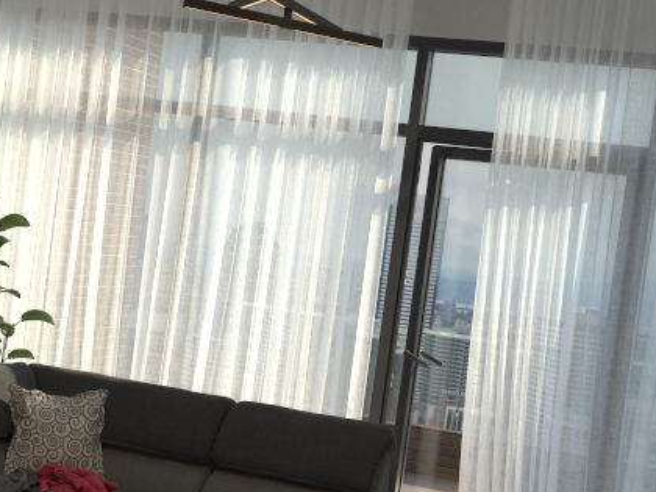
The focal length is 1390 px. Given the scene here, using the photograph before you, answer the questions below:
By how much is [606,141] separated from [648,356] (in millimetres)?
1004

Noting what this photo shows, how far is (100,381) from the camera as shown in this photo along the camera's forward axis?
558 cm

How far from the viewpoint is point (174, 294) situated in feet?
23.8

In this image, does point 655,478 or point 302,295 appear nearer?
point 655,478

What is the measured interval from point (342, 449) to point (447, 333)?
2.10 m

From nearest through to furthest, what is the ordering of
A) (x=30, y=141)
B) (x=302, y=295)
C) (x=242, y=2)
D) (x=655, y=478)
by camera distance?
(x=242, y=2) < (x=655, y=478) < (x=302, y=295) < (x=30, y=141)

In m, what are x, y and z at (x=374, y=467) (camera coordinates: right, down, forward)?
(0.17, 0.82, 5.09)

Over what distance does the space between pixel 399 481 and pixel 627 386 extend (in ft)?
4.69

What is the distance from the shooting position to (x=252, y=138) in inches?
282

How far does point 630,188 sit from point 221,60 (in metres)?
2.19

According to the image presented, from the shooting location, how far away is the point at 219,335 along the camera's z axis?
7.08 m

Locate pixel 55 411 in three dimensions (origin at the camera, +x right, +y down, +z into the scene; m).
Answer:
(-1.05, 0.64, 5.28)

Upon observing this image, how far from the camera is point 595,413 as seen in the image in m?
6.42

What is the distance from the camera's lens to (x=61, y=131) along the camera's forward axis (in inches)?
291

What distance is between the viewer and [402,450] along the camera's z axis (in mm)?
7200

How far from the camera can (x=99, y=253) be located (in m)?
7.28

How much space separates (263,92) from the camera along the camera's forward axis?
700 cm

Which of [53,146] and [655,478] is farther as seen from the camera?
[53,146]

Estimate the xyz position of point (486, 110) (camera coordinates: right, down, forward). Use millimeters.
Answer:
(787, -674, 6958)

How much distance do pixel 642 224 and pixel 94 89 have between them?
114 inches

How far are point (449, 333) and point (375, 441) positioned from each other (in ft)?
6.73

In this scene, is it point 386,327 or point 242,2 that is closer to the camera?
point 242,2

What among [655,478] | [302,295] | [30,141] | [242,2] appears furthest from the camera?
[30,141]
